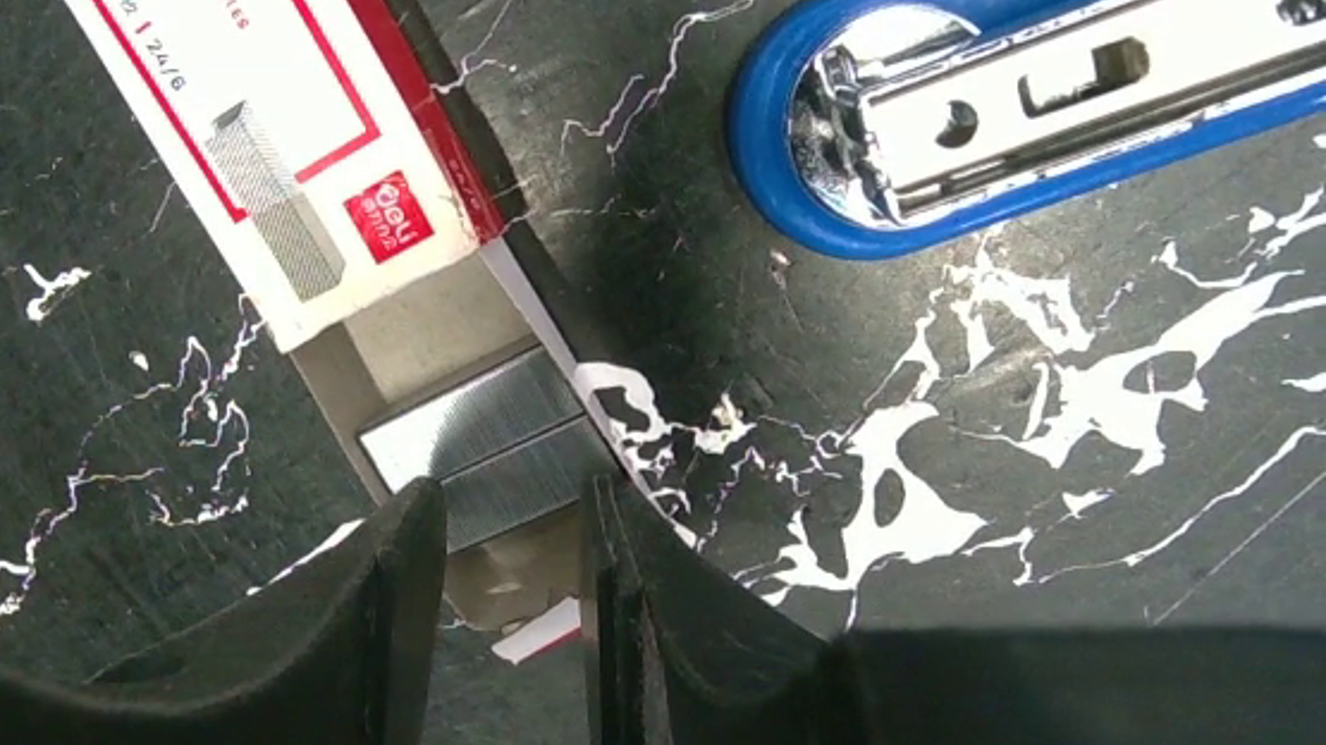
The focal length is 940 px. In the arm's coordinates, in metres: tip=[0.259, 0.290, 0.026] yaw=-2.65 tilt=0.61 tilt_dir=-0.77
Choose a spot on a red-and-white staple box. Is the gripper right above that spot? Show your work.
Red-and-white staple box: pixel (254, 70)
Spot straight below the gripper: (517, 485)
Offset right in the picture ≈ -0.033 m
Offset up in the picture ≈ 0.063 m
Picture right, in the arm's axes = (cos(yaw), sin(yaw)) = (cos(-2.65), sin(-2.65)) = (-0.882, -0.472)
Picture up, in the arm's axes = (-sin(yaw), cos(yaw)) = (0.472, -0.882)
Move = offset right × picture right + offset up × picture up = -0.033 × (-0.882, -0.472) + 0.063 × (0.472, -0.882) = (0.059, -0.040) m
New position = tip + move = (0.259, 0.290) + (0.059, -0.040) = (0.318, 0.250) m
Distance to move = √(0.059² + (-0.040)²) = 0.071 m
Lined up (within 0.02 m)? 0.071 ≥ 0.02, so no
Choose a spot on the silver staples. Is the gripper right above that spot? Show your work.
Silver staples: pixel (479, 433)
Spot straight below the gripper: (517, 485)
Offset right in the picture ≈ -0.006 m
Offset up in the picture ≈ 0.008 m
Picture right, in the arm's axes = (cos(yaw), sin(yaw)) = (cos(-2.65), sin(-2.65)) = (-0.882, -0.472)
Picture up, in the arm's axes = (-sin(yaw), cos(yaw)) = (0.472, -0.882)
Move = offset right × picture right + offset up × picture up = -0.006 × (-0.882, -0.472) + 0.008 × (0.472, -0.882) = (0.009, -0.004) m
New position = tip + move = (0.259, 0.290) + (0.009, -0.004) = (0.268, 0.286) m
Distance to move = √(0.009² + (-0.004)²) = 0.010 m
Lined up (within 0.02 m)? 0.010 < 0.02, so yes
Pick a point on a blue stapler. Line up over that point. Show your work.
Blue stapler: pixel (1040, 48)
Spot straight below the gripper: (517, 485)
Offset right in the picture ≈ 0.064 m
Offset up in the picture ≈ 0.066 m
Picture right, in the arm's axes = (cos(yaw), sin(yaw)) = (cos(-2.65), sin(-2.65)) = (-0.882, -0.472)
Picture up, in the arm's axes = (-sin(yaw), cos(yaw)) = (0.472, -0.882)
Move = offset right × picture right + offset up × picture up = 0.064 × (-0.882, -0.472) + 0.066 × (0.472, -0.882) = (-0.025, -0.088) m
New position = tip + move = (0.259, 0.290) + (-0.025, -0.088) = (0.234, 0.202) m
Distance to move = √((-0.025)² + (-0.088)²) = 0.091 m
Lined up to begin with (within 0.02 m)? 0.091 ≥ 0.02, so no
